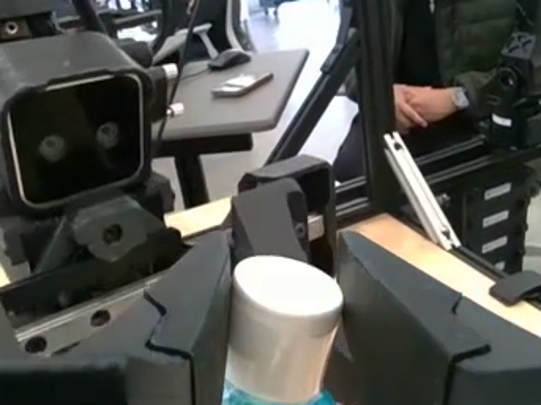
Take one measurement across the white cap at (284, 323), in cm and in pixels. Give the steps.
Physical size ≈ 2.7 cm
Edges: (278, 402), (290, 258)
Size in the image = sqrt((290 - 278)^2 + (402 - 258)^2) = 144 px
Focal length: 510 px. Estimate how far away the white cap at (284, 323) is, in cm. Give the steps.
Distance = focal length * physical size / size in the image = 510 * 2.7 / 144 = 9.6 cm
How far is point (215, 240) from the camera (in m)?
0.101
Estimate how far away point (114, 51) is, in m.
0.171
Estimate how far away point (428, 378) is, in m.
0.066
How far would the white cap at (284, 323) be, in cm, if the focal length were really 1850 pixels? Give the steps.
Distance = focal length * physical size / size in the image = 1850 * 2.7 / 144 = 34.7 cm
